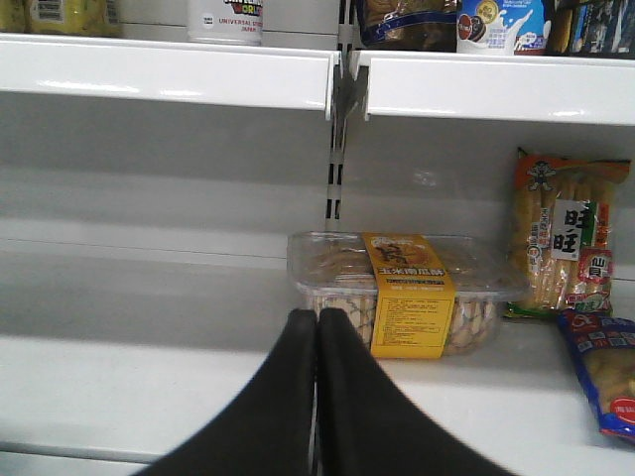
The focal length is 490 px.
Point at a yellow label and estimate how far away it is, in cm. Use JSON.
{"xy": [415, 297], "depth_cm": 45.5}
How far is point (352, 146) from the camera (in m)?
0.630
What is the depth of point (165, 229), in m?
0.684
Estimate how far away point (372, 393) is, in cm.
8.0
